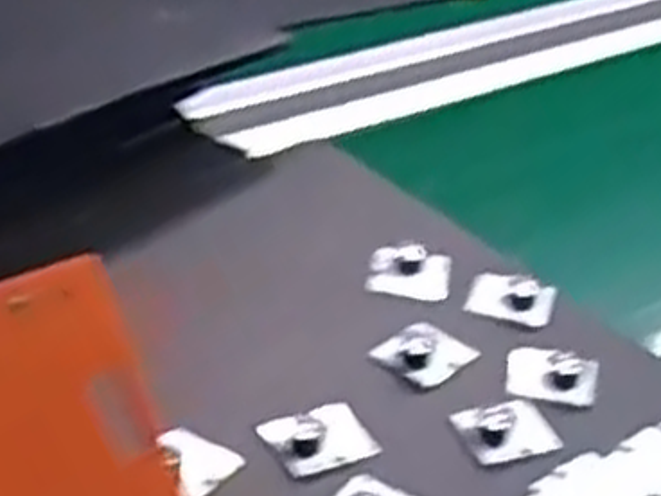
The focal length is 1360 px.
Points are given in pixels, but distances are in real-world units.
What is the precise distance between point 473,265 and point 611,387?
13.7cm

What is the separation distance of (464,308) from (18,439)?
0.43m

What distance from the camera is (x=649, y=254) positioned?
1.71m

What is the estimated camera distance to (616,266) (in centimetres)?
173.4

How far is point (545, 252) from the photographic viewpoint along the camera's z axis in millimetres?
1763

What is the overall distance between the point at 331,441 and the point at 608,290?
1081mm

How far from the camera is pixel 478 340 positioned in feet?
2.73

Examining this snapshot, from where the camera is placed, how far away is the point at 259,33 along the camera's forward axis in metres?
0.99

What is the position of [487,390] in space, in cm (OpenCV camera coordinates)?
(9.2, 8.4, 79.3)

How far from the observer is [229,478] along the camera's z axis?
0.71m

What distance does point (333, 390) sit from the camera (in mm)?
774

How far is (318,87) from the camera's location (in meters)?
1.45

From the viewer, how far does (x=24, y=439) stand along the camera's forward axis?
46.8 centimetres

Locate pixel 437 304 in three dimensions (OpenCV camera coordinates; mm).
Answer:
(69, 36, 866)

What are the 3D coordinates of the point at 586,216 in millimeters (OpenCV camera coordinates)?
(327, -41, 1718)
